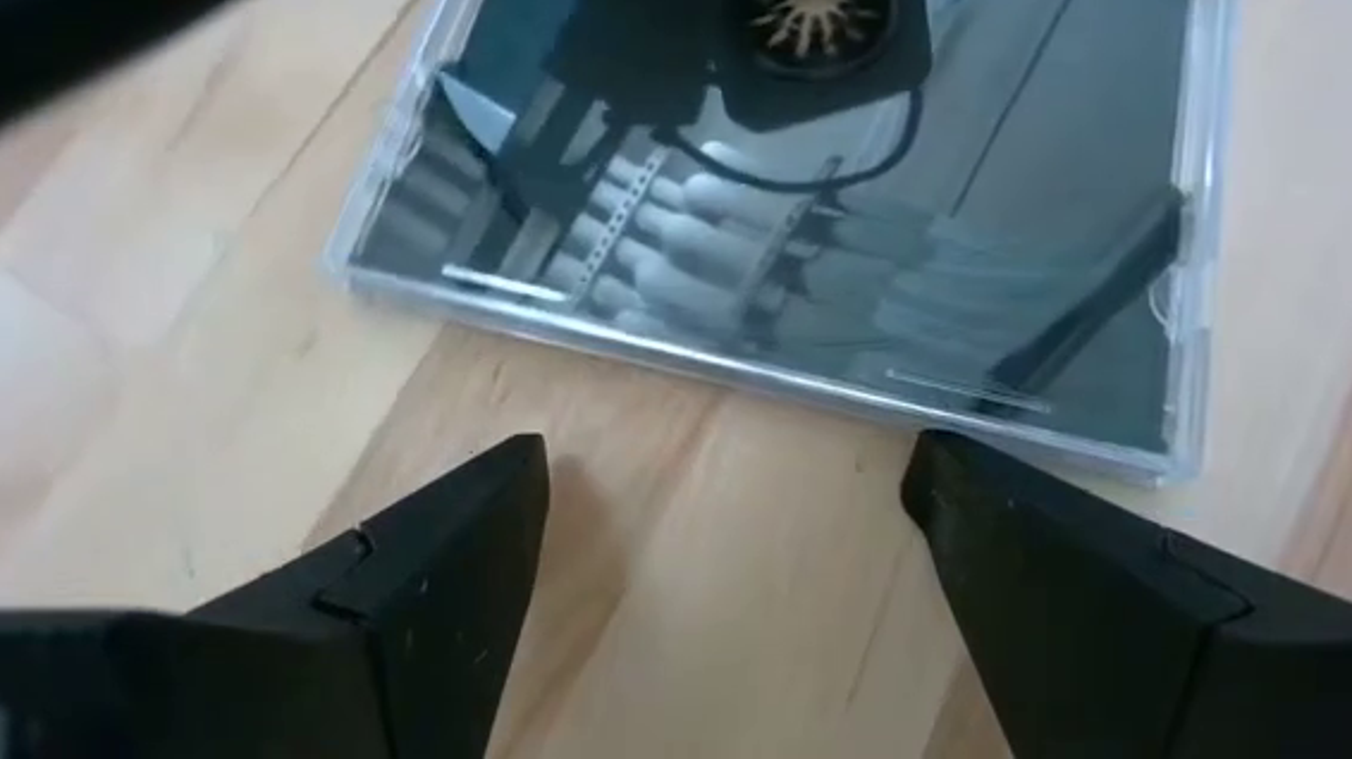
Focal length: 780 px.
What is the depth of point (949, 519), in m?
0.10
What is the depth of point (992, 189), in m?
0.12
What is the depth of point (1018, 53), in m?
0.12
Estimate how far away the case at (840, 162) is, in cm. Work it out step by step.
True size ≈ 13.0 cm
Opposite edges: (386, 126), (1217, 193)
Size in the image = sqrt((1217 - 386)^2 + (193 - 126)^2) = 834 px
Depth = focal length * true size / size in the image = 780 * 13.0 / 834 = 12.2 cm
